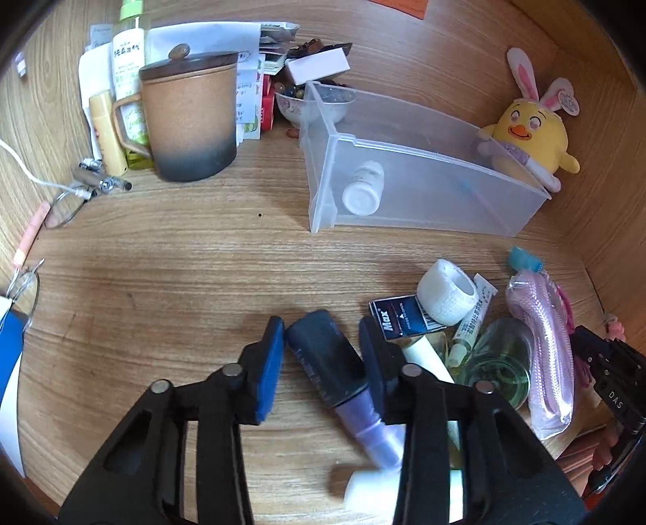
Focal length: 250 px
Q: What distance separates pixel (170, 348) from the camera? Give it in inches. Leave out the unit.
A: 4.4
Q: What's the camera depth reading for pixel (394, 391)? Give it in inches. Leave out the unit.
A: 2.8
Q: I'd like to know the distance between pixel (323, 356) and pixel (179, 330). Give it in inches. Leave out the unit.
A: 3.3
Q: For the log: distance between pixel (394, 391) and pixel (171, 286)? Give it in inches. Leave out the unit.
A: 5.4
